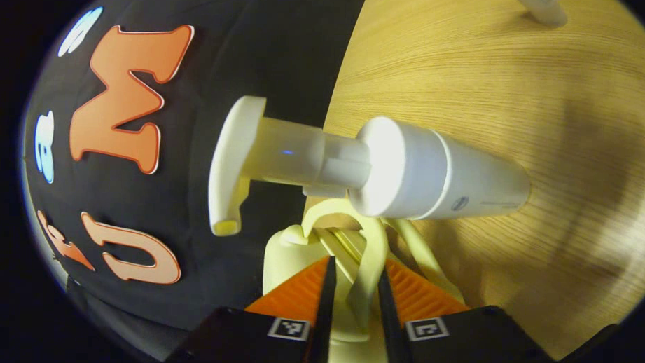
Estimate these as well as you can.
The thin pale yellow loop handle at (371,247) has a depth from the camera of 134 mm.
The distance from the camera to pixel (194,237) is 572 mm.
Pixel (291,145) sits 87 mm from the camera.
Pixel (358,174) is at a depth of 100 mm.
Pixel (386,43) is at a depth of 372 mm.
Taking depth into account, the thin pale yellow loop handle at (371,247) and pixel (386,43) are 455 mm apart.
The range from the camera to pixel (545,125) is 116 mm.
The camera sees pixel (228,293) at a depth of 687 mm.
